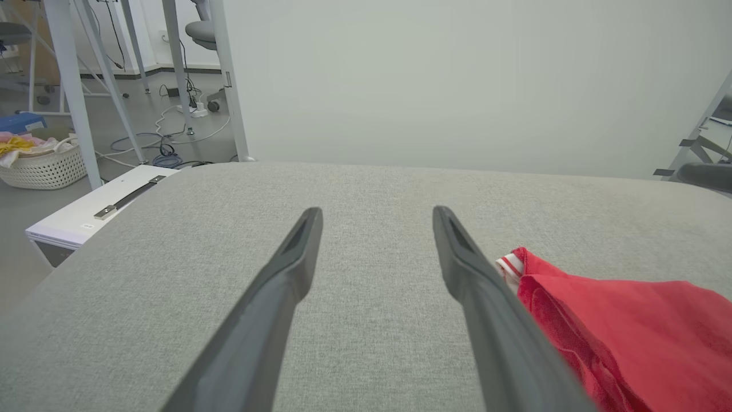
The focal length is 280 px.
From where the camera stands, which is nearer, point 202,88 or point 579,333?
point 579,333

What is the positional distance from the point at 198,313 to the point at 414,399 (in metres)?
0.188

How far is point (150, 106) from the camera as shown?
1853mm

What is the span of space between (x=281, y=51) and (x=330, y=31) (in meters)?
0.115

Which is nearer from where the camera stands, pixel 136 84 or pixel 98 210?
pixel 98 210

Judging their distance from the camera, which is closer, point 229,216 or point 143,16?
point 229,216

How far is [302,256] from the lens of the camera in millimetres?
79

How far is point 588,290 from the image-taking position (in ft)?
0.739

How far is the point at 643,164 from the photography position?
730 millimetres

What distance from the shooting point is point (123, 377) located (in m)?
0.193

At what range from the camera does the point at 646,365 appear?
17.6 cm

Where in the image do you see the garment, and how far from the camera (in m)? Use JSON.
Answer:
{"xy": [629, 325], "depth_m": 0.202}

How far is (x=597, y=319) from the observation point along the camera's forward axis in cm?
20.3

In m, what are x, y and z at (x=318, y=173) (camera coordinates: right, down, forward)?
(-0.075, -0.036, 0.451)

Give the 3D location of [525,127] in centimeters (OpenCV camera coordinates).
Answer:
(39.7, -16.9, 68.0)

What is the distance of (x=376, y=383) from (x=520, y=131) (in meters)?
0.684

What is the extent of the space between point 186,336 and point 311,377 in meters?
0.108

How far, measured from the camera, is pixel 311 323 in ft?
0.766
